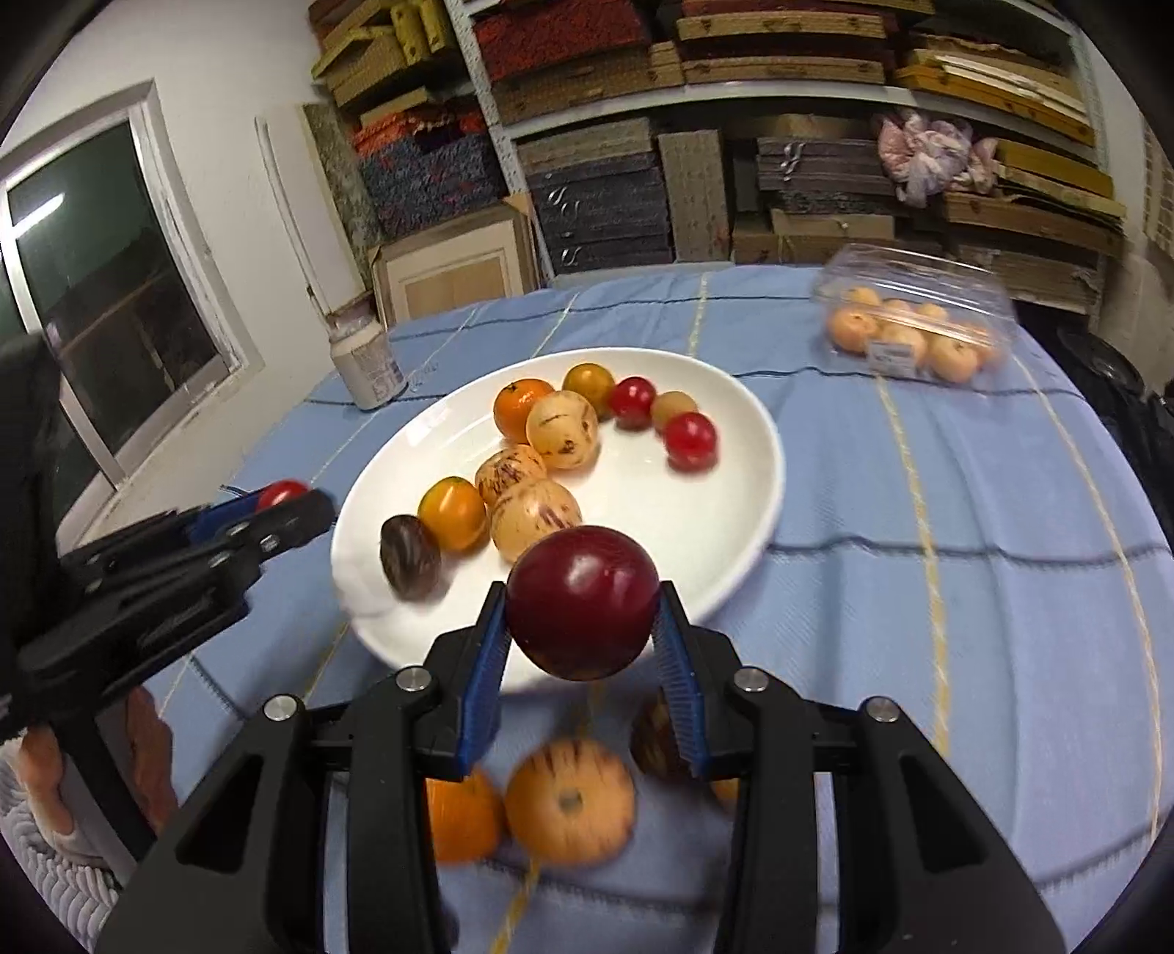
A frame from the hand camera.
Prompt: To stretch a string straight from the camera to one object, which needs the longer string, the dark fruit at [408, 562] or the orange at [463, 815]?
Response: the dark fruit

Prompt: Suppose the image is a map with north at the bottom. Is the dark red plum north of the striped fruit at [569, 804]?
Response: no

